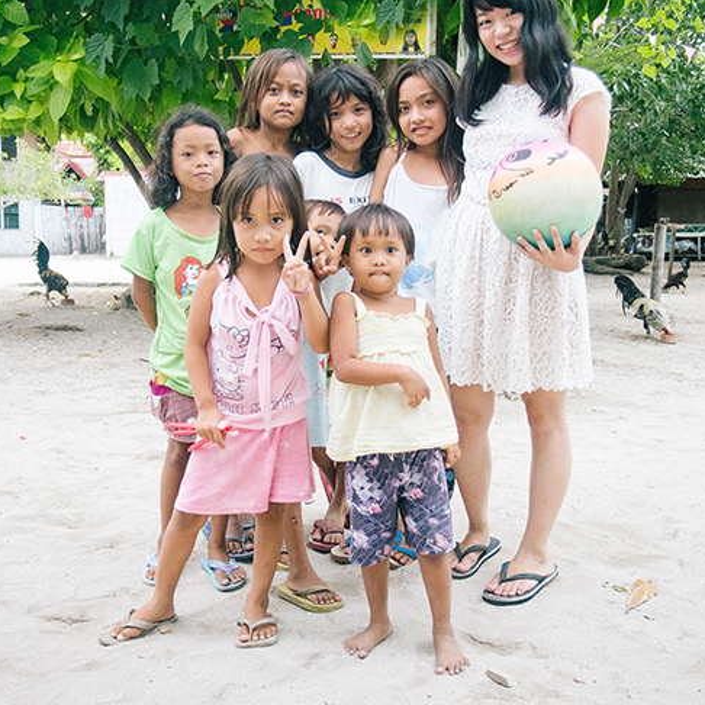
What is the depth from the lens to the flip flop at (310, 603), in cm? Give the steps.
Opposite edges: (276, 594), (342, 600)
Actual span parallel to the image plane ≈ 20.3 cm
Span in the image = √((342 - 276)² + (600 - 594)²) = 66 px
Focal length ≈ 800 px
Distance from the camera = focal length · actual span / span in the image = 800 · 20.3 / 66 = 246.1 cm
